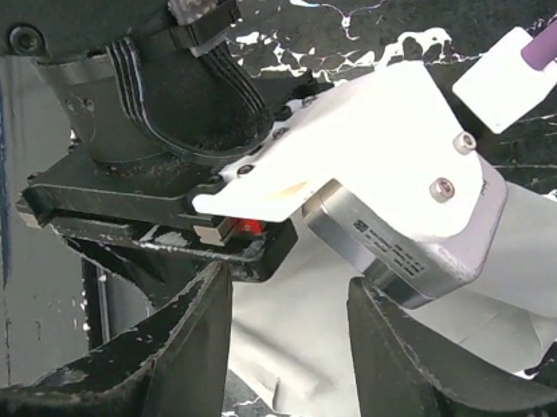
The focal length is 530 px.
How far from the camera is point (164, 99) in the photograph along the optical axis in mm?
148

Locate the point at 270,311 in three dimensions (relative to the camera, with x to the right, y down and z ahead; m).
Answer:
(-0.004, 0.058, 0.296)

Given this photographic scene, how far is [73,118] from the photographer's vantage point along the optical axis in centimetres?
16.0

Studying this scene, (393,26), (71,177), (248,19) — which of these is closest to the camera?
(71,177)

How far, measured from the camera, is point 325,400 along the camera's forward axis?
0.919 feet

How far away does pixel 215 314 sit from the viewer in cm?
11.8

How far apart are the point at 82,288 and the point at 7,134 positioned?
126 mm

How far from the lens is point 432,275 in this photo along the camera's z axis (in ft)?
0.403

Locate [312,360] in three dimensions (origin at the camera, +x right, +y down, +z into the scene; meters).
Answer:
(0.018, 0.083, 0.285)

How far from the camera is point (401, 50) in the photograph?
0.294m

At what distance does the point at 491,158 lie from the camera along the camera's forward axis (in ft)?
0.888

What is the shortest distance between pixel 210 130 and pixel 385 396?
0.325 ft

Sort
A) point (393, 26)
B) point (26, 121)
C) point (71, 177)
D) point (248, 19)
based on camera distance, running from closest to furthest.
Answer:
point (71, 177) → point (393, 26) → point (248, 19) → point (26, 121)

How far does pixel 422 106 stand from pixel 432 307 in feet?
0.548

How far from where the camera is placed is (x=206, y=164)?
15.5cm

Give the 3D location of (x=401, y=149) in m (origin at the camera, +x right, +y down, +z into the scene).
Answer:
(0.028, -0.013, 0.119)

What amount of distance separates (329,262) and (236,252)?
14.5 cm

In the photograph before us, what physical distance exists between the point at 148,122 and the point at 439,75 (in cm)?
19.2

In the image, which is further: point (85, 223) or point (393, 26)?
point (393, 26)

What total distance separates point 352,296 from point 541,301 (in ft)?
0.557

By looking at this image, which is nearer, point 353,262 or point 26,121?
point 353,262

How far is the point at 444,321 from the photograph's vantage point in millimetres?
267

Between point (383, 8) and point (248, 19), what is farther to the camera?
point (248, 19)
